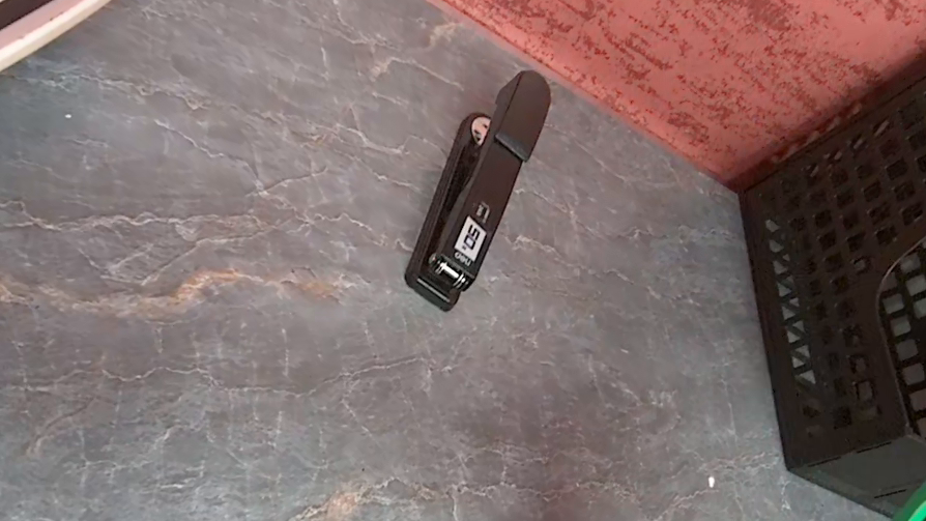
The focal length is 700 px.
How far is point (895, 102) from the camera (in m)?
0.553
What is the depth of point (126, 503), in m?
0.263
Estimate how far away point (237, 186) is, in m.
0.350
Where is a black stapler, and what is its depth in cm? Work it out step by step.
Pixel: (492, 140)
Opposite edges: (425, 296), (525, 71)
Span in the image = √((525 − 425)² + (296 − 71)²) = 246 px
Real span ≈ 14.6 cm
Depth = focal length × real span ÷ span in the image = 700 × 14.6 ÷ 246 = 41.5 cm
